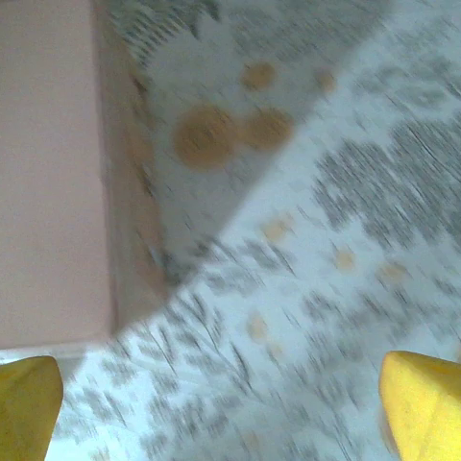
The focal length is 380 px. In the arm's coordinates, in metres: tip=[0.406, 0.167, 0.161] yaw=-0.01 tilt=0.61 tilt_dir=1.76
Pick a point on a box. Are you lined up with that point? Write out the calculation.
Box: pixel (47, 264)
Spot straight below the gripper: (248, 322)
Error right in the image ≈ -0.085 m
Error up in the image ≈ 0.033 m
Image right, in the arm's axes = (cos(yaw), sin(yaw)) = (cos(-0.01), sin(-0.01)) = (1.000, -0.010)
Image up, in the arm's axes = (-sin(yaw), cos(yaw)) = (0.010, 1.000)
Move = error right × image right + error up × image up = -0.085 × (1.000, -0.010) + 0.033 × (0.010, 1.000) = (-0.085, 0.034) m
Target = tip + move = (0.406, 0.167) + (-0.085, 0.034) = (0.321, 0.201) m
Distance to move = √((-0.085)² + 0.034²) = 0.092 m
Lined up (within 0.02 m)? 0.092 ≥ 0.02, so no
